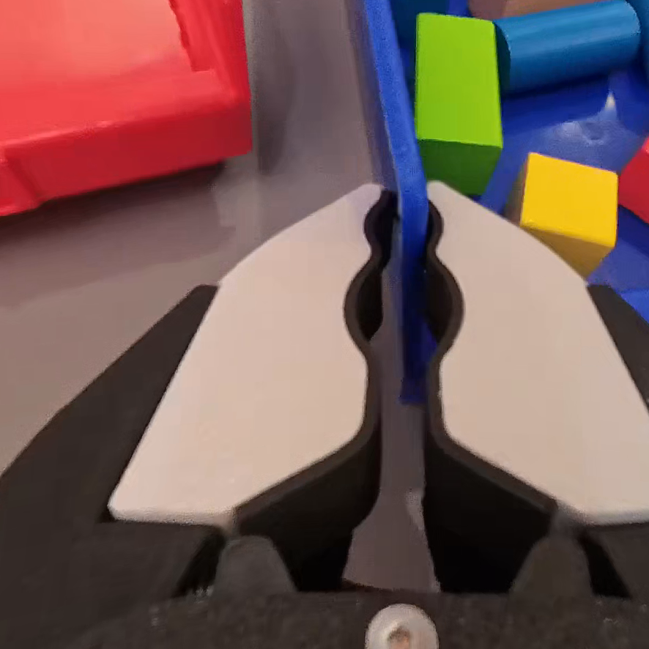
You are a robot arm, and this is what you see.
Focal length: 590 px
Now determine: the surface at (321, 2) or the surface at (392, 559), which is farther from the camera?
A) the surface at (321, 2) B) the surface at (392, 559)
A) the surface at (321, 2)
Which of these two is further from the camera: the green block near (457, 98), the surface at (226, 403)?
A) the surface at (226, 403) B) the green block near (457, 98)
B) the green block near (457, 98)
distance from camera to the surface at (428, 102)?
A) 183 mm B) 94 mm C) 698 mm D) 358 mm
A) 183 mm
